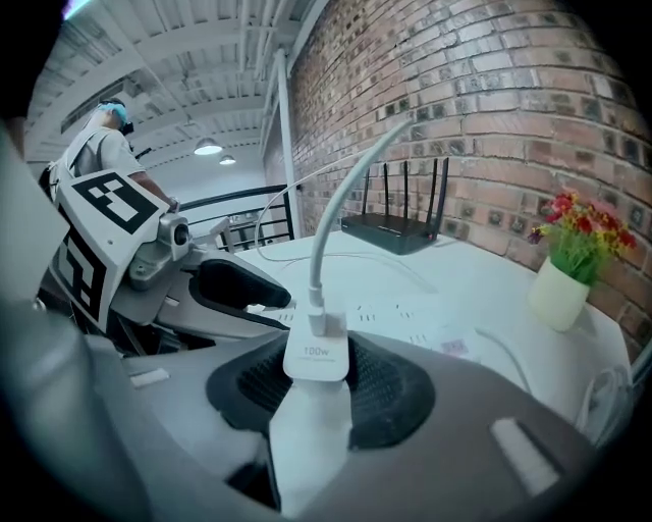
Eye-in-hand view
the point at x=246, y=320–the white charger located at x=317, y=357 distance: 0.055 m
the point at x=449, y=158–the point at x=325, y=272 distance: 0.473 m
the point at x=209, y=193–the point at x=377, y=127 distance: 5.098 m
the point at x=409, y=196–the point at x=246, y=146 distance: 5.184 m
more distant: the white charger located at x=317, y=357 or the point at x=409, y=196: The point at x=409, y=196
depth at the point at x=325, y=272: 0.284 m
farthest of the point at x=377, y=127 and the point at x=246, y=146: The point at x=246, y=146
the point at x=246, y=320 range from camera: 0.094 m
